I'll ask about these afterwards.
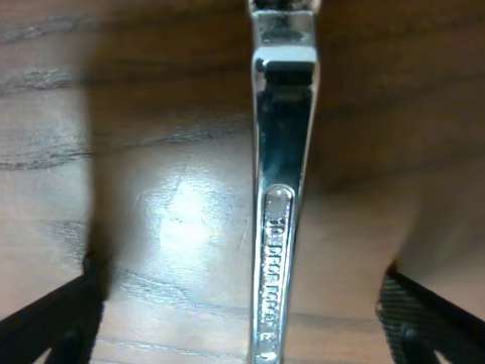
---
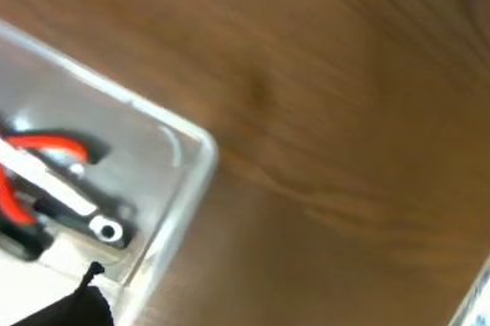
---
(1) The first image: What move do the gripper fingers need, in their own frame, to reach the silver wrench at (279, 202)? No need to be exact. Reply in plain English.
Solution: In gripper coordinates, the offset from the fingertips to the silver wrench at (279, 202) is 0.01m to the right, 0.04m up and 0.01m back.
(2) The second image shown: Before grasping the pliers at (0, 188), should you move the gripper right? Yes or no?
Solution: No
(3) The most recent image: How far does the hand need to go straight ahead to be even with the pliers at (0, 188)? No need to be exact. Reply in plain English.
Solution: Along where the gripper points, the separation between its tips and the pliers at (0, 188) is 0.21m.
